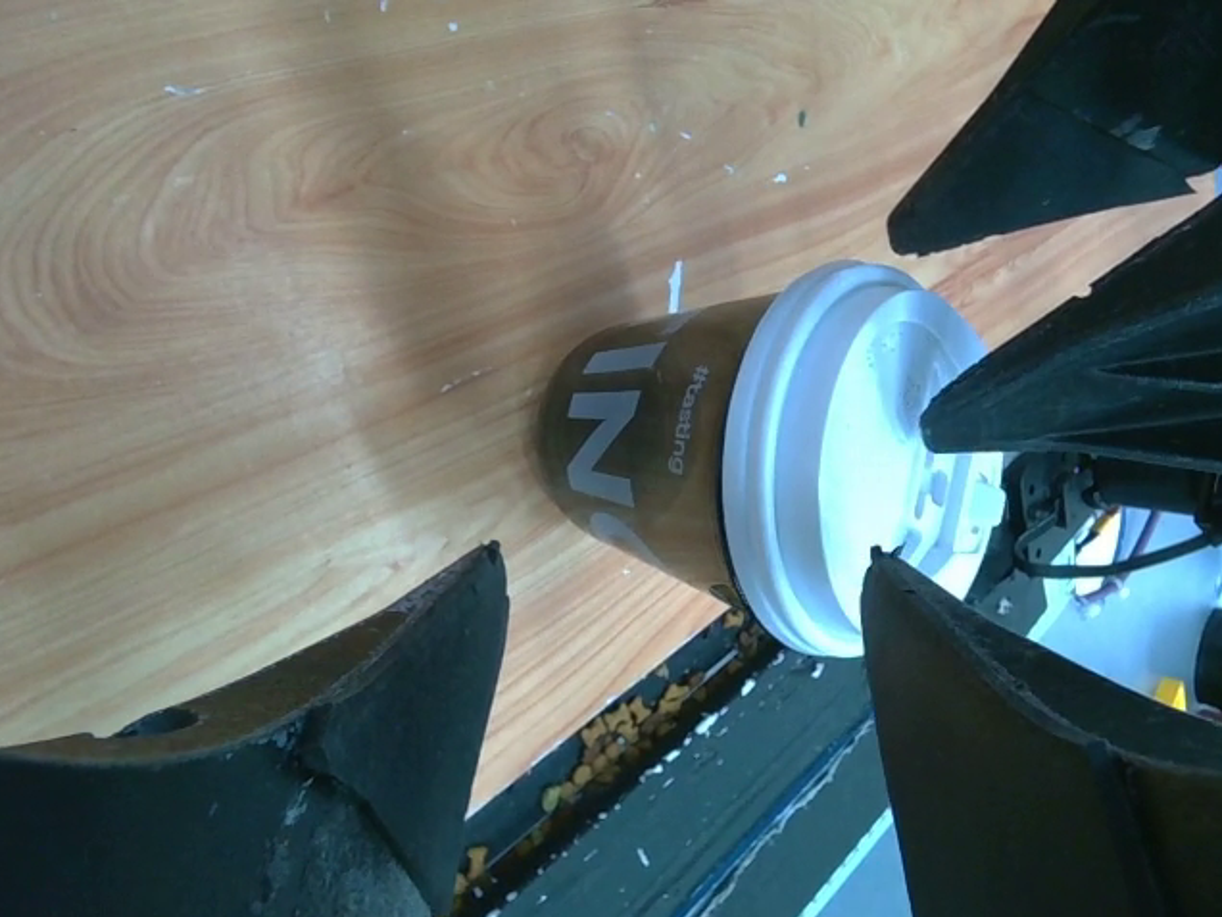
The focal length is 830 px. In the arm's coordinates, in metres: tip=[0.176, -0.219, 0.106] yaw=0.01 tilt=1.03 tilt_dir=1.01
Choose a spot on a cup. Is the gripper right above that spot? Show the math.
Cup: at (734, 460)
Going straight down, the gripper lands at: (435, 506)
Offset right in the image ≈ 0.016 m
Offset up in the image ≈ 0.018 m
Image right, in the arm's axes = (cos(yaw), sin(yaw)) = (cos(0.01), sin(0.01)) = (1.000, 0.010)
Image up, in the arm's axes = (-sin(yaw), cos(yaw)) = (-0.010, 1.000)
Move = offset right · image right + offset up · image up = 0.016 · (1.000, 0.010) + 0.018 · (-0.010, 1.000) = (0.016, 0.018) m
New position = tip + move = (0.176, -0.219) + (0.016, 0.018) = (0.192, -0.201) m
Distance to move = √(0.016² + 0.018²) = 0.024 m
Lined up (within 0.02 m)? 0.024 ≥ 0.02, so no
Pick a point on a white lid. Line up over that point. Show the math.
White lid: at (836, 489)
Going straight down, the gripper lands at: (435, 506)
Offset right in the image ≈ 0.033 m
Offset up in the image ≈ 0.013 m
Image right, in the arm's axes = (cos(yaw), sin(yaw)) = (cos(0.01), sin(0.01)) = (1.000, 0.010)
Image up, in the arm's axes = (-sin(yaw), cos(yaw)) = (-0.010, 1.000)
Move = offset right · image right + offset up · image up = 0.033 · (1.000, 0.010) + 0.013 · (-0.010, 1.000) = (0.033, 0.013) m
New position = tip + move = (0.176, -0.219) + (0.033, 0.013) = (0.209, -0.206) m
Distance to move = √(0.033² + 0.013²) = 0.035 m
Already lined up (within 0.02 m)? 0.035 ≥ 0.02, so no
